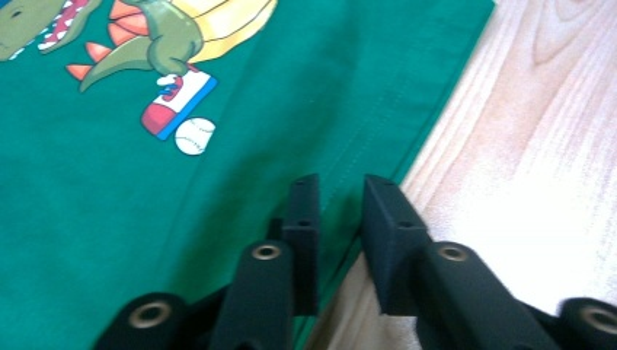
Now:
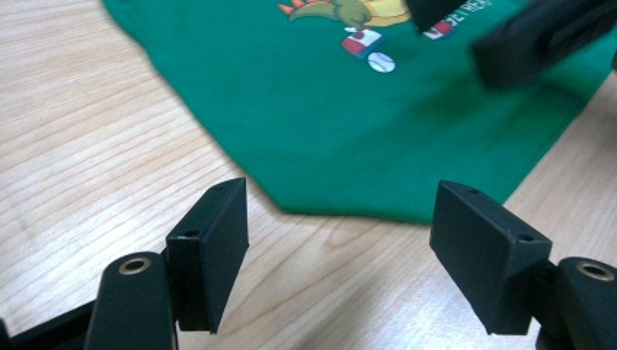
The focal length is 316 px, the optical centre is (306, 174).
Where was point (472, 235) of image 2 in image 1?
on the gripper
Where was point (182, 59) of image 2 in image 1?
[19, 240]
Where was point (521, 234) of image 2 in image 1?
on the gripper
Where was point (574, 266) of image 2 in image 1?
on the gripper
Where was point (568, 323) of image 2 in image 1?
on the gripper
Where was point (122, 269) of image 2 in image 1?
on the gripper
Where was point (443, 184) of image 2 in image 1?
on the gripper
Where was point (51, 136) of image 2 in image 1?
out of view
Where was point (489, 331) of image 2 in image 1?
on the gripper
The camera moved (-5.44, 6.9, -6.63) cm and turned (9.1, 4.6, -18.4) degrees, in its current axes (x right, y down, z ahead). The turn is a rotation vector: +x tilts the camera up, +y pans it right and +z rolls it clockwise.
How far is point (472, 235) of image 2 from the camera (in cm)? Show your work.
In image 1: it moves with the camera, so can't triangulate
Estimated depth: about 7.7 cm
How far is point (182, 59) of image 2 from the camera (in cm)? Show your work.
In image 1: (19, 240)
Lens distortion: small
Corrected for the turn = (19, 240) rotated by (-9.1, -4.6, 18.4) degrees = (-54, 191)
Shift in x = -54 - 182 = -236 px
Pixels from centre = -54 - 306 = -360 px
Depth = (focal length * move right - pixels from centre * move ahead) / shift = (316 * (-5.44) - (-360) * (-6.63)) / (-236) = (-1719.04 - 2386.8) / (-236) = -4105.84 / (-236) = 17.4 cm
